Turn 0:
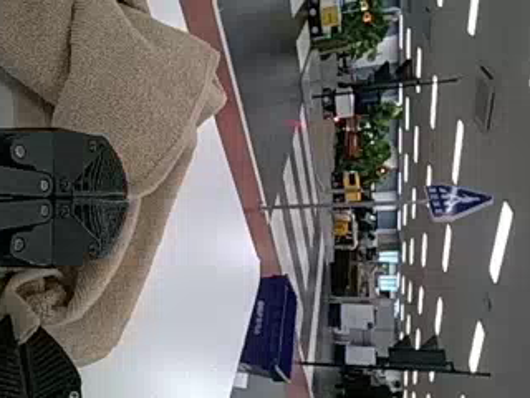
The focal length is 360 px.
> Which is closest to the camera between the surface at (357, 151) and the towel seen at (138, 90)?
The towel seen at (138, 90).
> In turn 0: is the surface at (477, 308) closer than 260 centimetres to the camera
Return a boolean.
False
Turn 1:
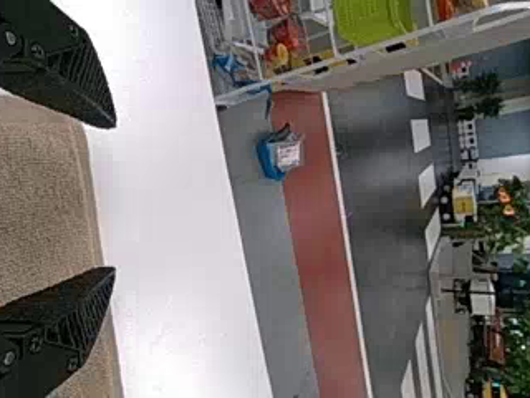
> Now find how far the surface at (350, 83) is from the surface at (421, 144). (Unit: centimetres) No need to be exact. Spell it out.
Four hundred sixty-four centimetres.
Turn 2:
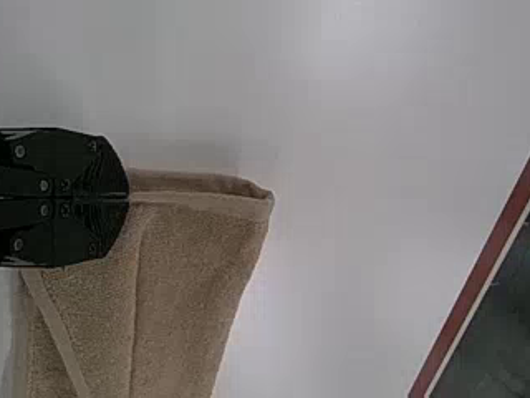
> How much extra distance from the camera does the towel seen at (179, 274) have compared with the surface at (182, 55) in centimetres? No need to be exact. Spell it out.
Four centimetres.
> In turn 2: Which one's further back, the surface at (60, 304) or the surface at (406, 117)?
The surface at (406, 117).
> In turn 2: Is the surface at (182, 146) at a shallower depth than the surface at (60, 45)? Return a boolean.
False
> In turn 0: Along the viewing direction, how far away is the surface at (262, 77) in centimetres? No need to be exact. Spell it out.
Three hundred ninety-one centimetres.
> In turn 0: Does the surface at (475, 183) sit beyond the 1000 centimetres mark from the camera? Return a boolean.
False
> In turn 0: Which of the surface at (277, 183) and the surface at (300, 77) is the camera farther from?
The surface at (300, 77).
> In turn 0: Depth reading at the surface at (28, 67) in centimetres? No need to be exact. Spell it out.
Twenty-one centimetres.
